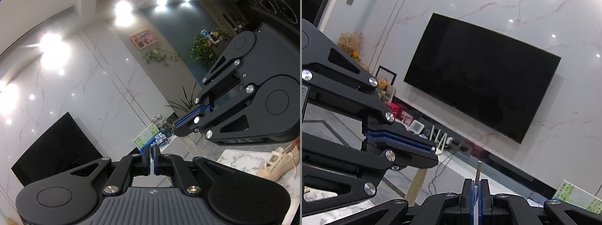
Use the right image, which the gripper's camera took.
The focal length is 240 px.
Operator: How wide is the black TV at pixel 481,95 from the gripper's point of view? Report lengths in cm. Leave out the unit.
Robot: 68.7
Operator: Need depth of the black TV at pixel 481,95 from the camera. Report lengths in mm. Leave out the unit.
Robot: 1793
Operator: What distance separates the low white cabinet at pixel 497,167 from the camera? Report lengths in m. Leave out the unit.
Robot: 1.872
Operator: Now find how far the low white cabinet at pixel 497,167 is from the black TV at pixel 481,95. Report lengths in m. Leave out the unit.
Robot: 0.583
